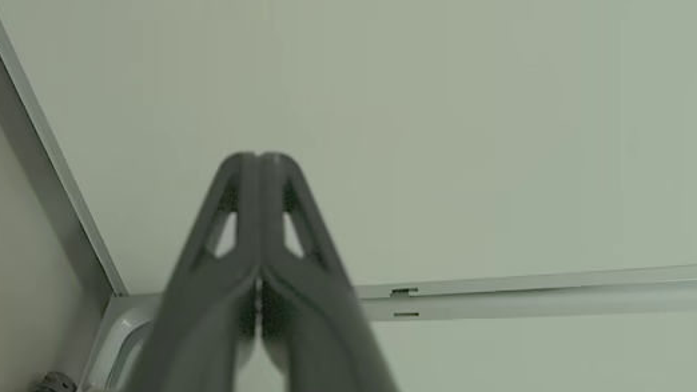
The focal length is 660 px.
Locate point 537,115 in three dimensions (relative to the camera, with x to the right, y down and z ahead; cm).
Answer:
(20.2, -8.9, 74.1)

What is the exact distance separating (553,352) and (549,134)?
1.269 ft

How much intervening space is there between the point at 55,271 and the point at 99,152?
225mm

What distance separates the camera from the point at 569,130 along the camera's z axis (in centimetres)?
75.2

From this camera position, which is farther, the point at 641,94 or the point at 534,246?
the point at 534,246

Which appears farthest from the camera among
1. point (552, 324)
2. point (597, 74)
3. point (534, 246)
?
point (552, 324)

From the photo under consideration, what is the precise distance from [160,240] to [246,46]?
0.326 metres

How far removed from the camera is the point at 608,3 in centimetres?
64.8

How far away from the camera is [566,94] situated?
2.368 feet

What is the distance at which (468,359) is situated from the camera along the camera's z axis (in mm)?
1019

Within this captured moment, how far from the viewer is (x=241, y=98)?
2.367 feet

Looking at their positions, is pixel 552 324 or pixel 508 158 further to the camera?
pixel 552 324

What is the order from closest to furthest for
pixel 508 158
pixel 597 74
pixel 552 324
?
pixel 597 74 → pixel 508 158 → pixel 552 324

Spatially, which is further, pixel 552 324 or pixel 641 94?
pixel 552 324

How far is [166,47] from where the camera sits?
0.679 m

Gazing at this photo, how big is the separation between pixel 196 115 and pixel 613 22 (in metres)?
0.440

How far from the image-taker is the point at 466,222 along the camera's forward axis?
2.764 feet

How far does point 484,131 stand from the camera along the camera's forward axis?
2.472ft

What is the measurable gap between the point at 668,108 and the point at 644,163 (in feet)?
0.247

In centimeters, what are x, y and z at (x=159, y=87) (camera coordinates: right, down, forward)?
(-21.2, -12.3, 71.3)

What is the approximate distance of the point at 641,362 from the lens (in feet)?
3.313

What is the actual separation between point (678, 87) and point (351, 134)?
332 millimetres

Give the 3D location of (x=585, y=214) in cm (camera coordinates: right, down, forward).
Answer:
(27.7, 1.9, 83.0)
